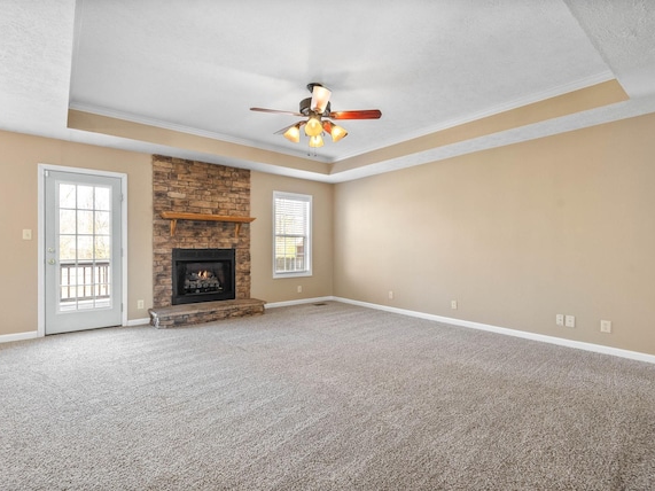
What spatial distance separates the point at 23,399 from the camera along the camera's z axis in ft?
8.43

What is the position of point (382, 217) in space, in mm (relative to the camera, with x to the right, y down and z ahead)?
(1006, -515, 6403)

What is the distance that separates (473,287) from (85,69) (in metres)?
5.29

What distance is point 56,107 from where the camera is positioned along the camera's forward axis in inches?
135

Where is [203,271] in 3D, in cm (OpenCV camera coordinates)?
(-207, 43, 575)

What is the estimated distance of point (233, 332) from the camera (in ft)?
15.2

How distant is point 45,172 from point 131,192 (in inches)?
39.0

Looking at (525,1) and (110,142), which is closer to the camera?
(525,1)

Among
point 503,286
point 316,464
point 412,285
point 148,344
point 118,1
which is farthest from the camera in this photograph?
point 412,285

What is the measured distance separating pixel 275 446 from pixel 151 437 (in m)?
0.78

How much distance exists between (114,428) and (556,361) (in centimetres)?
399

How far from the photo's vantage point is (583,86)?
3.54 m

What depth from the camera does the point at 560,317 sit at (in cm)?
426

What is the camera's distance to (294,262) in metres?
6.96

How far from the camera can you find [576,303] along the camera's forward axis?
4.14 metres

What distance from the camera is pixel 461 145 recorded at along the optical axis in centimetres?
472

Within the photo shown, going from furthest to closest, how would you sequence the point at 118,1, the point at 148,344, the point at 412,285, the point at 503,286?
the point at 412,285, the point at 503,286, the point at 148,344, the point at 118,1

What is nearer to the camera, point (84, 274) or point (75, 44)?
point (75, 44)

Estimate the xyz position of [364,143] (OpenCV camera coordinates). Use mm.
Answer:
(588, -1635, 5613)

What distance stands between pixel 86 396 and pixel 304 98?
3.45 metres

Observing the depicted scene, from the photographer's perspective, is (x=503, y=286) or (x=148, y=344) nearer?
(x=148, y=344)

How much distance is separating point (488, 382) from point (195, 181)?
15.9 ft

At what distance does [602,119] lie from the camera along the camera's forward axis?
3819 millimetres
